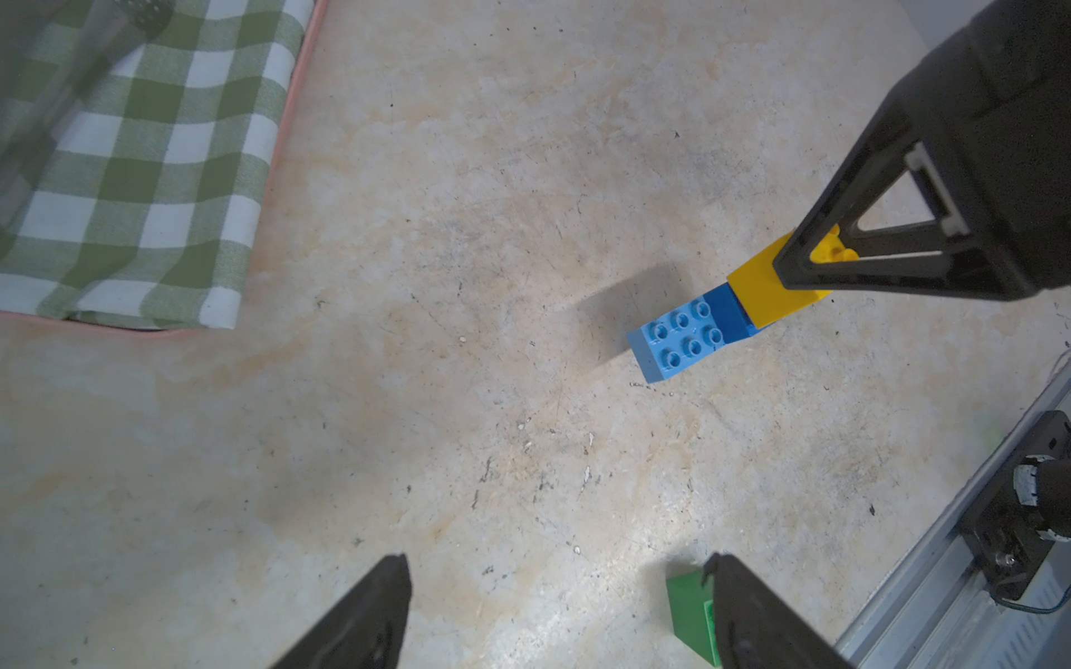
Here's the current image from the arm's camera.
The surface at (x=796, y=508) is 0 millimetres above the table.
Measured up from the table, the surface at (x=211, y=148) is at 18 millimetres.
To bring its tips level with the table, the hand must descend 133 millimetres.
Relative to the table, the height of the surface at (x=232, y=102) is 21 millimetres.
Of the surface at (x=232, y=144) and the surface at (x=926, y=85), the surface at (x=926, y=85) is higher.
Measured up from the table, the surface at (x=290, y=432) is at 0 millimetres.
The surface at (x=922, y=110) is 183 millimetres above the table.
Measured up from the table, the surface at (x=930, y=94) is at 185 millimetres.
